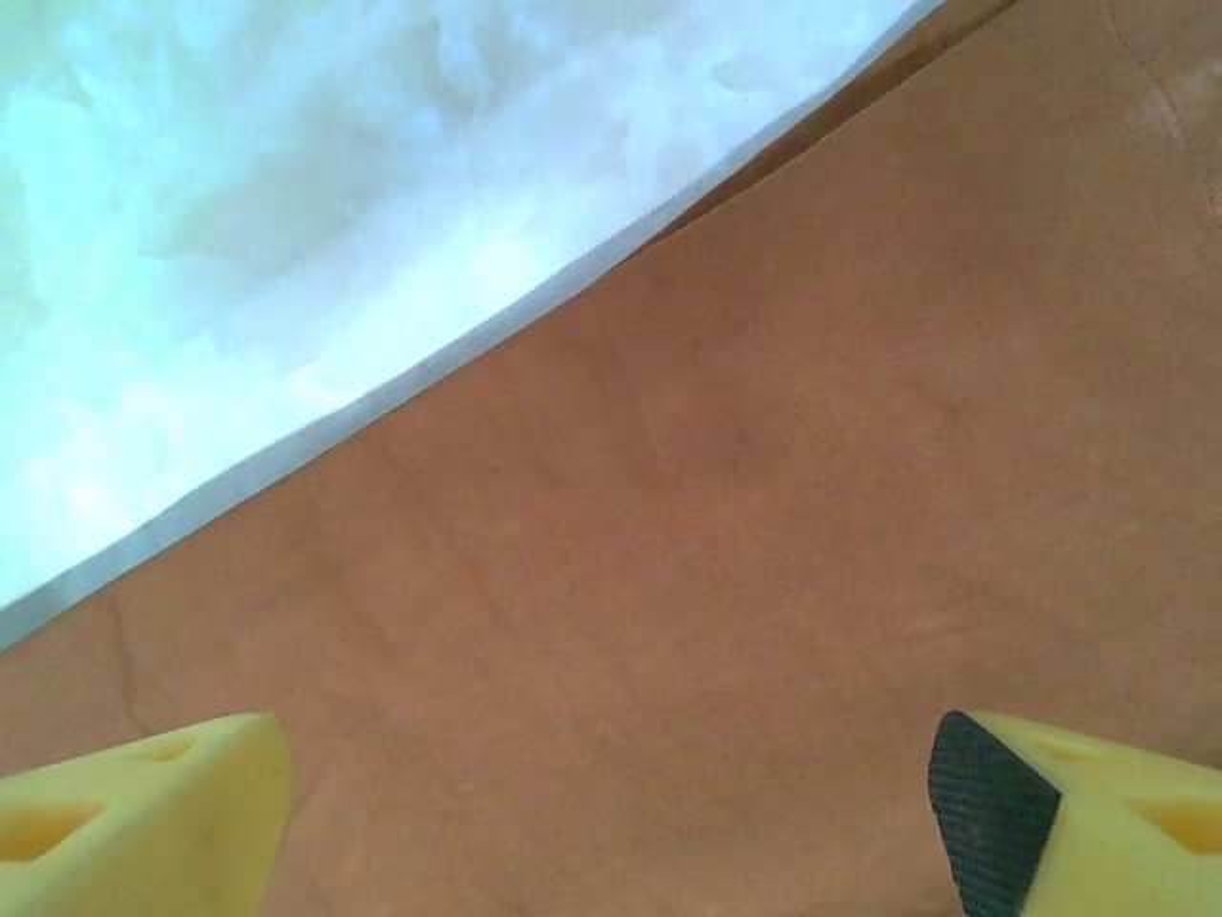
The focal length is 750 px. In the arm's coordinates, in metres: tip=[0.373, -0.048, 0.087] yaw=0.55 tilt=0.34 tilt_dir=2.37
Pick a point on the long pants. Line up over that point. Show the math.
Long pants: pixel (764, 478)
Going straight down, the gripper lands at: (642, 579)
Offset right in the image: about 0.027 m
Offset up in the image: about 0.023 m
Image right, in the arm's axes = (cos(yaw), sin(yaw)) = (cos(0.55), sin(0.55)) = (0.853, 0.523)
Image up, in the arm's axes = (-sin(yaw), cos(yaw)) = (-0.523, 0.853)
Move = offset right * image right + offset up * image up = 0.027 * (0.853, 0.523) + 0.023 * (-0.523, 0.853) = (0.011, 0.034) m
Goal = tip + move = (0.373, -0.048) + (0.011, 0.034) = (0.384, -0.014) m
Length of the move = sqrt(0.011^2 + 0.034^2) = 0.036 m
Lined up already (within 0.02 m)? 0.036 >= 0.02, so no
